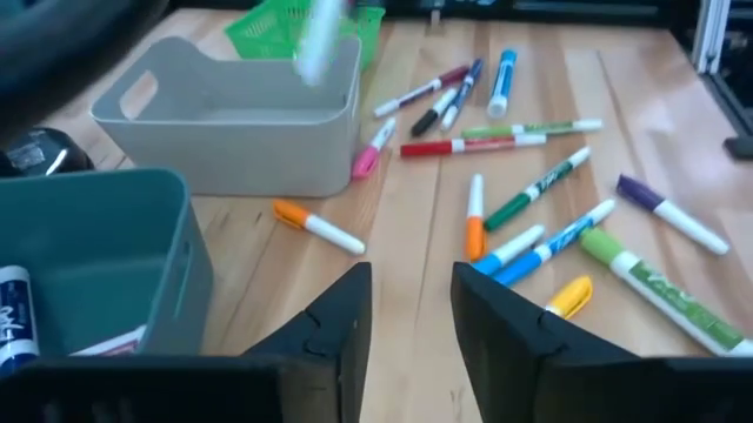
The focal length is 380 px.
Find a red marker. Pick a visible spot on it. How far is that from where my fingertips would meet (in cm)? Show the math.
Where the fingertips would meet: pixel (414, 281), depth ~ 11.0 cm
Red marker: pixel (455, 146), depth ~ 35.0 cm
Ahead = object depth - fingertip depth = 35.0 - 11.0 = 24.0 cm
Right of the fingertips ~ 6.0 cm
Down from the fingertips ~ -8.2 cm
Total distance = sqrt(ahead**2 + right**2 + down**2) = sqrt(24.0**2 + 6.0**2 + (-8.2)**2) = 26.1 cm
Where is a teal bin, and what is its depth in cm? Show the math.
Pixel: (100, 233)
Edges: (104, 171), (107, 339)
Size in pixels = sqrt((107 - 104)**2 + (339 - 171)**2) = 168 px
True size ~ 10.9 cm
Distance from the camera = focal length * true size / size in pixels = 380 * 10.9 / 168 = 24.7 cm
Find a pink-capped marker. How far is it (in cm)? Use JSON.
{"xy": [367, 160], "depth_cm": 33.8}
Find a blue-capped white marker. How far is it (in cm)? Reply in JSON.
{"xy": [553, 246], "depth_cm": 27.1}
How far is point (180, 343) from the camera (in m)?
0.202
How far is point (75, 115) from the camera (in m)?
0.419
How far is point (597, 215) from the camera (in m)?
0.290
